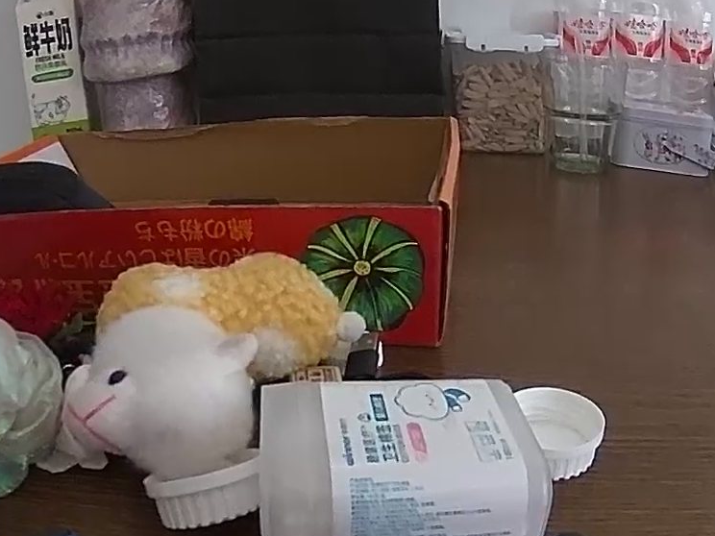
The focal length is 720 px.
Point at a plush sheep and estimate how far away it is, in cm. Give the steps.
Location: (268, 296)
Edges: (118, 278), (356, 339)
Size in pixels = sqrt((356 - 118)**2 + (339 - 278)**2) = 246 px
True size ~ 10.3 cm
Distance = focal length * true size / size in pixels = 720 * 10.3 / 246 = 30.1 cm
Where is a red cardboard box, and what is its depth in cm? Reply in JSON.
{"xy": [205, 209], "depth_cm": 32.1}
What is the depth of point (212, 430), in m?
0.222
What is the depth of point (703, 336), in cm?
34.0
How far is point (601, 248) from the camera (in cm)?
45.5
